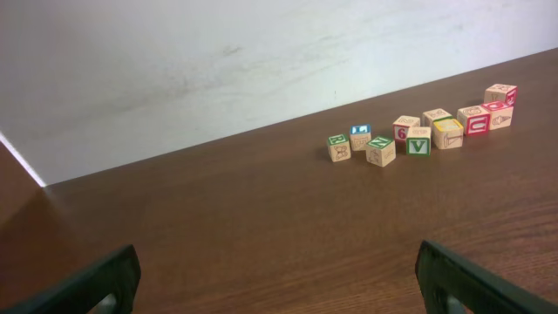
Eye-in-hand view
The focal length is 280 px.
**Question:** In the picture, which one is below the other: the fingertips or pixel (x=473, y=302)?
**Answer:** Pixel (x=473, y=302)

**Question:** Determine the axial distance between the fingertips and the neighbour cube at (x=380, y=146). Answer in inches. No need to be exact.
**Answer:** Approx. 11 inches

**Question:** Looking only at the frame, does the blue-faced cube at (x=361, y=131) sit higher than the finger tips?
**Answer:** Yes

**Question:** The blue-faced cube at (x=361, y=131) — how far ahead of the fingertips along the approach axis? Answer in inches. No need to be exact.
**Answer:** Approx. 14 inches

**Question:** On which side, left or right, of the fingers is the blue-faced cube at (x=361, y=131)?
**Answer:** Right

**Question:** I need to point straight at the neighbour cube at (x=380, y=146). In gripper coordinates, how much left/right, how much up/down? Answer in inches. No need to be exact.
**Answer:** Right 6 inches and down 3 inches

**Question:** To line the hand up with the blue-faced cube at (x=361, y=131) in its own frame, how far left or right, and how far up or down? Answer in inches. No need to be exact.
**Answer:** Right 5 inches and down 3 inches

